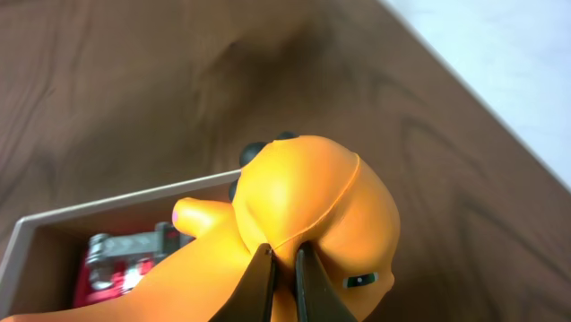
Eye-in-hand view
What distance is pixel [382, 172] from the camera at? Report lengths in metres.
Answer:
About 0.32 metres from the camera.
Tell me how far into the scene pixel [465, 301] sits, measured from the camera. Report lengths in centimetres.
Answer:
It's roughly 25 centimetres from the lens.
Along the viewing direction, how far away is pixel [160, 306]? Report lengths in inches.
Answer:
About 4 inches from the camera.
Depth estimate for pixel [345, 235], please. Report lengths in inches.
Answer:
Estimated at 4 inches.
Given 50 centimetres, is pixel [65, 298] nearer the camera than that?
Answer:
yep
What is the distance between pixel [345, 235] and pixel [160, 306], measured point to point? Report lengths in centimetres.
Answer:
It's about 7 centimetres.
